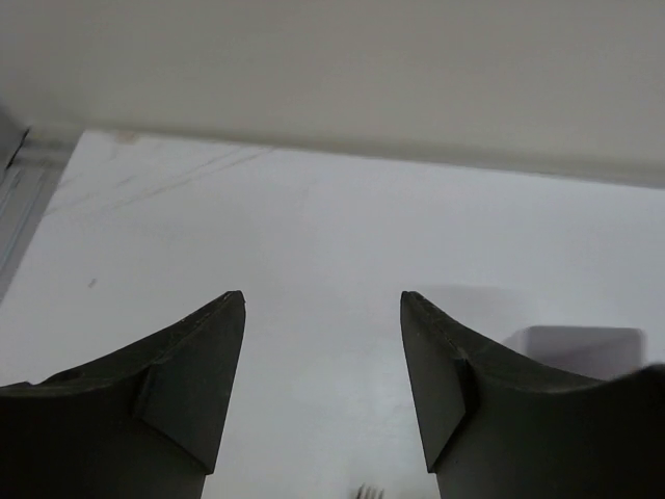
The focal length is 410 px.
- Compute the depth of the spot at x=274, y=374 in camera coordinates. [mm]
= 396
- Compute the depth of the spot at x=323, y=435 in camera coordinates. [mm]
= 375
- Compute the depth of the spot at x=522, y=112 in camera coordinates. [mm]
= 458
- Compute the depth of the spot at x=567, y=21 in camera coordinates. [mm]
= 356
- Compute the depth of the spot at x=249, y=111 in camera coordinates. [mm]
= 481
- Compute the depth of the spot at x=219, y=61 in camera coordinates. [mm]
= 417
